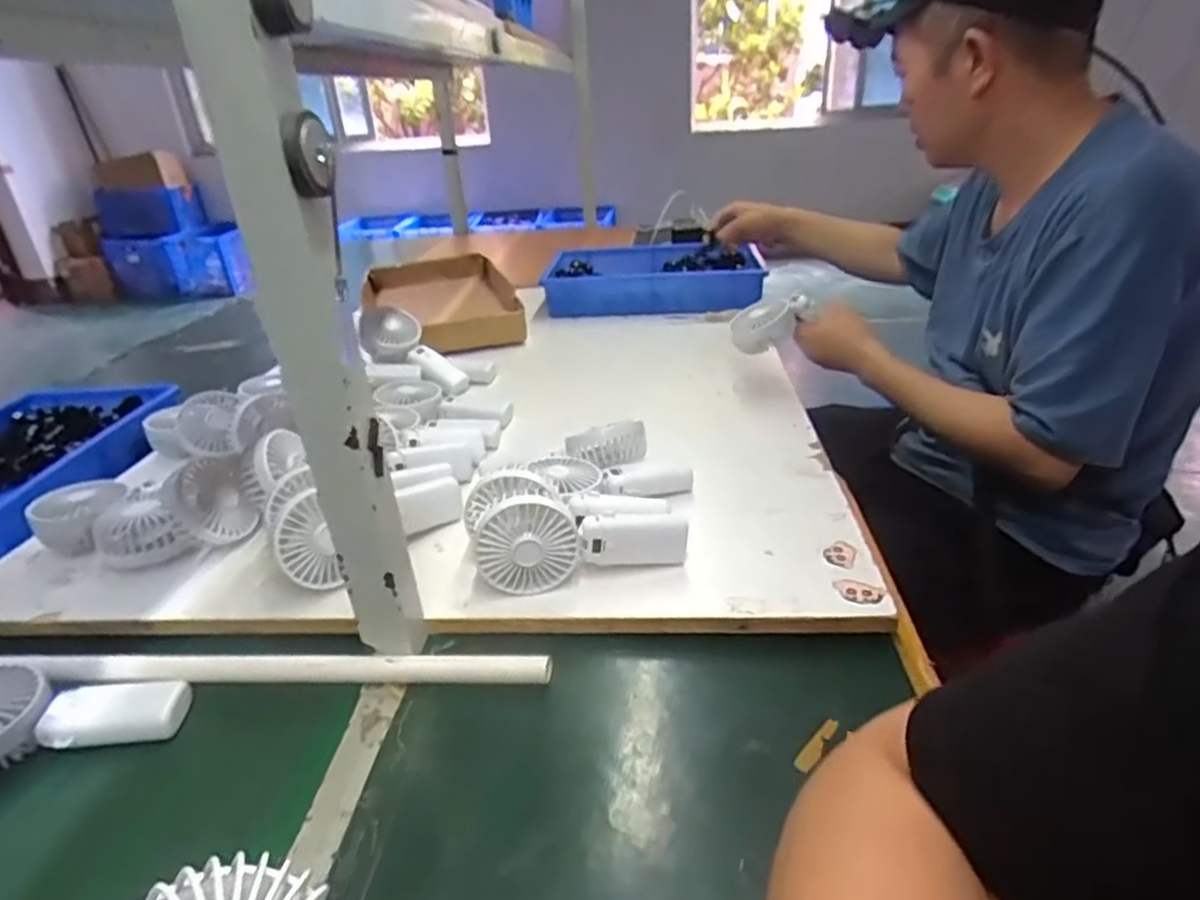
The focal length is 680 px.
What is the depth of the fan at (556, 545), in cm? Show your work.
Edge pixels: (474, 545), (687, 545)
True span ≈ 18.7 cm
Apparent span = 687 − 474 = 213 px
Distance = focal length × true span / apparent span = 680 × 18.7 / 213 = 59.7 cm
